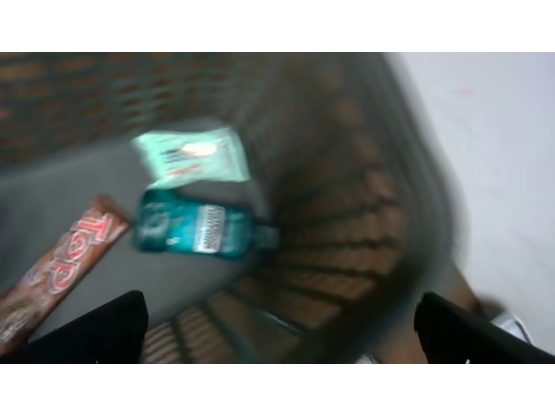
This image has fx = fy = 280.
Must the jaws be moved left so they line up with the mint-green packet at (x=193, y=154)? yes
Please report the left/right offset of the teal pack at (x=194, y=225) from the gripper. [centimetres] left: 10.1 centimeters
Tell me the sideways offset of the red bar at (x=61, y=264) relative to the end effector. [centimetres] left: 23.2 centimeters
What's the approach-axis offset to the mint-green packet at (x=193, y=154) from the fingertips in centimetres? approx. 28.9 centimeters
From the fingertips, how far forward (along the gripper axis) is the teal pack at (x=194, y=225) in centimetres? approx. 22.2 centimeters
